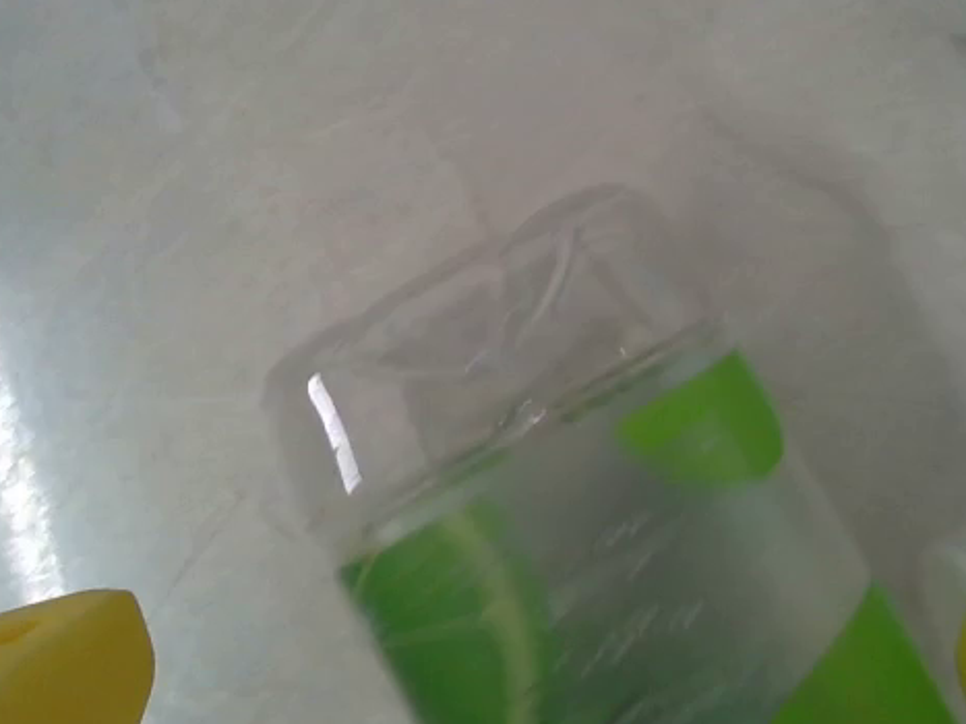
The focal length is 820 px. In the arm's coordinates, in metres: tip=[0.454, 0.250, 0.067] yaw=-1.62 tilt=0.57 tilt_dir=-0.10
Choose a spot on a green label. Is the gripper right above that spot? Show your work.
Green label: at (710, 435)
Where the gripper would land: (551, 632)
Error right in the image ≈ 0.017 m
Error up in the image ≈ 0.022 m
Image right, in the arm's axes = (cos(yaw), sin(yaw)) = (cos(-1.62), sin(-1.62)) = (-0.049, -0.999)
Image up, in the arm's axes = (-sin(yaw), cos(yaw)) = (0.999, -0.049)
Move = error right × image right + error up × image up = 0.017 × (-0.049, -0.999) + 0.022 × (0.999, -0.049) = (0.021, -0.018) m
Target = tip + move = (0.454, 0.250) + (0.021, -0.018) = (0.475, 0.232) m
Distance to move = √(0.021² + (-0.018)²) = 0.028 m
Lined up (within 0.02 m)? 0.028 ≥ 0.02, so no
